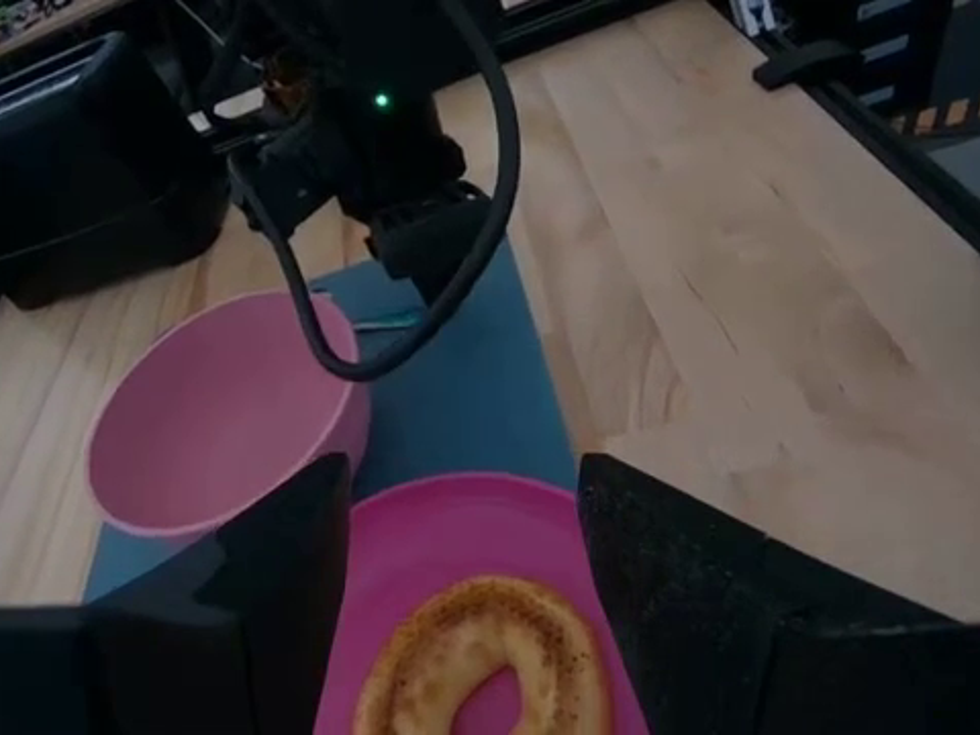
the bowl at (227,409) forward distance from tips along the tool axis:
27cm
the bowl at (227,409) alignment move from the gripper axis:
12cm left; 10cm down
